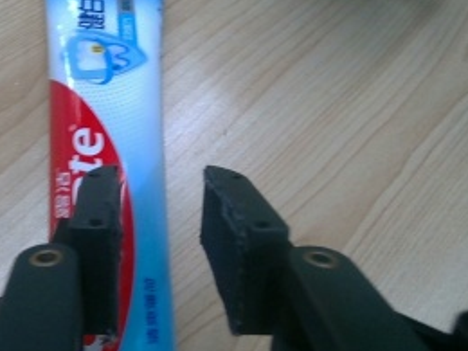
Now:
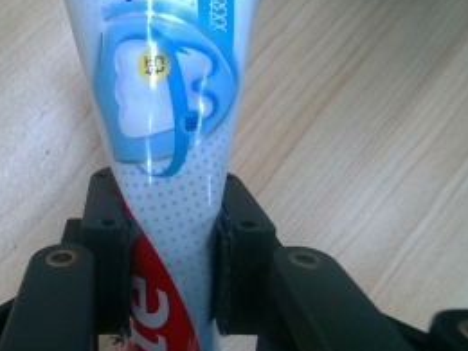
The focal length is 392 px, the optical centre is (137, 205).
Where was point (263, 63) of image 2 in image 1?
[225, 35]
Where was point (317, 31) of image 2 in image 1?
[275, 17]
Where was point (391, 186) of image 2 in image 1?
[358, 144]
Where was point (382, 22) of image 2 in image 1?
[334, 15]
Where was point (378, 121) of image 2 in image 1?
[339, 88]
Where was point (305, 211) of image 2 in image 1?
[268, 157]
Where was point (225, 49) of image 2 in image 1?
moved
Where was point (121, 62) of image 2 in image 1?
out of view
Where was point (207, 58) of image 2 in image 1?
moved
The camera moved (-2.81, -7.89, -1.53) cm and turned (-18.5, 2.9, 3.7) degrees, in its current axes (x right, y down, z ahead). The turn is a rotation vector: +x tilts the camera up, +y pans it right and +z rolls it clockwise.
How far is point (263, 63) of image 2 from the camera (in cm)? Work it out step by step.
Match in image 1: (225, 35)
Lens distortion: small
Without the rotation = (225, 35) rotated by (18.5, -2.9, -3.7) degrees = (204, -151)
Disparity in y = -151 - 63 = -214 px
Pixels from centre = -151 - 205 = -356 px
Depth = (focal length * move down - pixels from centre * move ahead) / disparity = (392 * (-7.89) - (-356) * (-1.53)) / (-214) = (-3092.88 - 544.68) / (-214) = -3637.56 / (-214) = 17.0 cm
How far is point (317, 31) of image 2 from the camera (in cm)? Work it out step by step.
Match in image 1: (275, 17)
Lens distortion: small
Without the rotation = (275, 17) rotated by (18.5, -2.9, -3.7) degrees = (265, -180)
Disparity in y = -180 - 31 = -211 px
Pixels from centre = -180 - 205 = -385 px
Depth = (focal length * move down - pixels from centre * move ahead) / disparity = (392 * (-7.89) - (-385) * (-1.53)) / (-211) = (-3092.88 - 589.05) / (-211) = -3681.93 / (-211) = 17.4 cm
